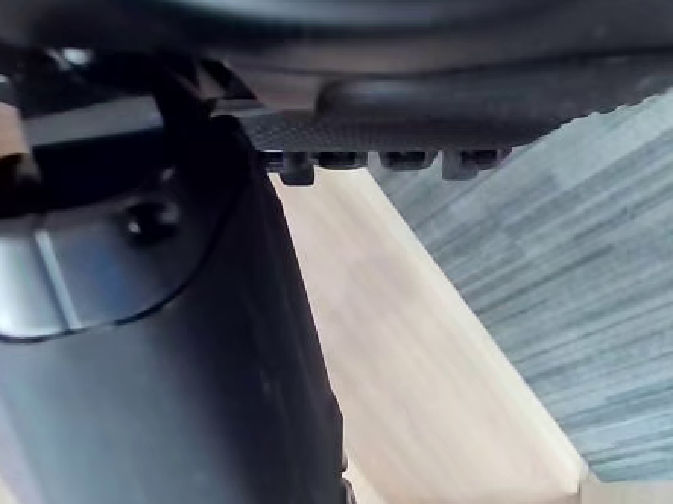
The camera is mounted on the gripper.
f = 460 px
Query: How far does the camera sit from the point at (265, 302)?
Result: About 64 mm
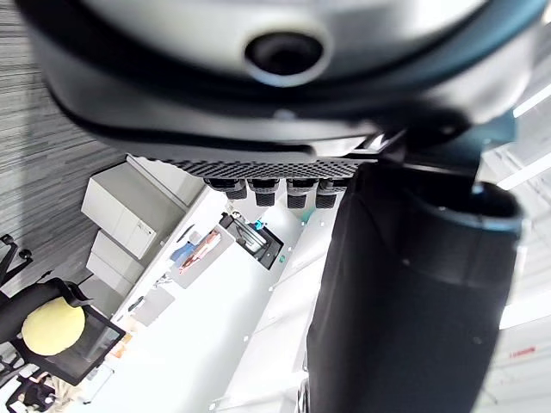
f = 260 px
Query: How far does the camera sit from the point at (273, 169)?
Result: About 81 mm
